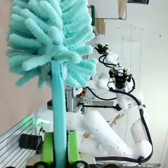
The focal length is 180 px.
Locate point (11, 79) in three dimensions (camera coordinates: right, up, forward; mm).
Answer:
(-218, 15, 514)

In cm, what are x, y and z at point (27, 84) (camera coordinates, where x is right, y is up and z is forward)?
(-20.0, 0.0, 62.2)

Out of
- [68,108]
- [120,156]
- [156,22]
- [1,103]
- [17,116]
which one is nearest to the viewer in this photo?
[1,103]

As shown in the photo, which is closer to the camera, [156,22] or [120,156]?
[120,156]

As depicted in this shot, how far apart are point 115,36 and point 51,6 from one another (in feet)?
12.259

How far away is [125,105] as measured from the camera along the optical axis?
4.042 feet

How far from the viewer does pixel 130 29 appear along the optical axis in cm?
359.8

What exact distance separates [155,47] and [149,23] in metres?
0.511

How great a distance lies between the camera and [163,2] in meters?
3.316

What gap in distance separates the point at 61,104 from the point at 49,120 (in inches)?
37.11

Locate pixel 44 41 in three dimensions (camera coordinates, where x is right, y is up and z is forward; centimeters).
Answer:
(-2.9, 3.3, 13.5)

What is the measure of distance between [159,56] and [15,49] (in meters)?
3.841

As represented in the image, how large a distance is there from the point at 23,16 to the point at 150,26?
3835 mm

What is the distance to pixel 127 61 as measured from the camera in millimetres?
3731

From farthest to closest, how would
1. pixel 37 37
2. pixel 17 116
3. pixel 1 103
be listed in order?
pixel 17 116 > pixel 1 103 > pixel 37 37

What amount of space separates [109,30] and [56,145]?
12.458ft

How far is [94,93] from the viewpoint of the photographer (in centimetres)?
234.9

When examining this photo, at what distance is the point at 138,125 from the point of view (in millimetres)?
1090

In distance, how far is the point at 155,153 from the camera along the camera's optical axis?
12.985ft

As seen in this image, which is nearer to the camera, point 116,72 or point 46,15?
point 46,15

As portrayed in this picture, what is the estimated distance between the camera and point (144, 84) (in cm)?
373.9

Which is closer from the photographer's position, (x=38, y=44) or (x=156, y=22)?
(x=38, y=44)

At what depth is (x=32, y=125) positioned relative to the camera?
39.36 inches
